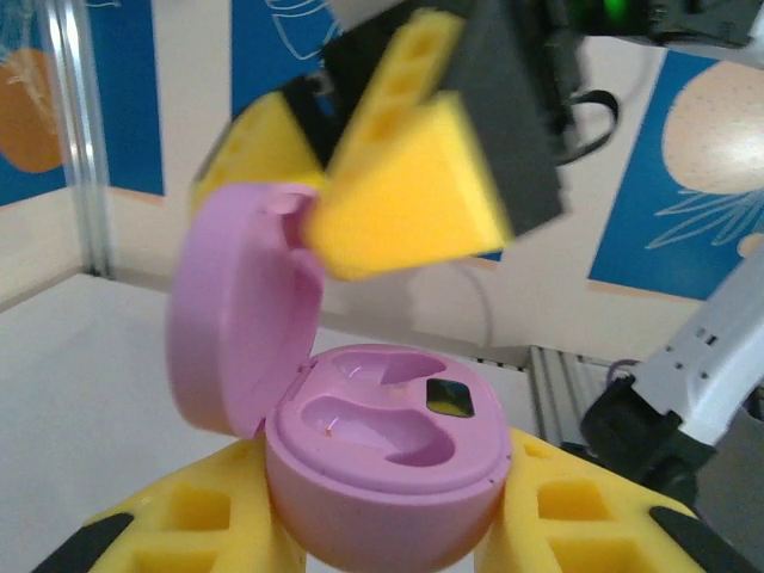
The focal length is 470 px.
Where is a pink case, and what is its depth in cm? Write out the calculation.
Pixel: (382, 466)
Opposite edges: (187, 237), (470, 548)
Size in pixels = √((470 − 187)² + (548 − 237)²) = 420 px
Real size ≈ 6.1 cm
Distance = focal length × real size ÷ size in pixels = 470 × 6.1 ÷ 420 = 6.8 cm
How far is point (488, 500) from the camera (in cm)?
6.7
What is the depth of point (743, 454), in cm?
55.9
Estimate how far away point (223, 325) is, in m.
0.064
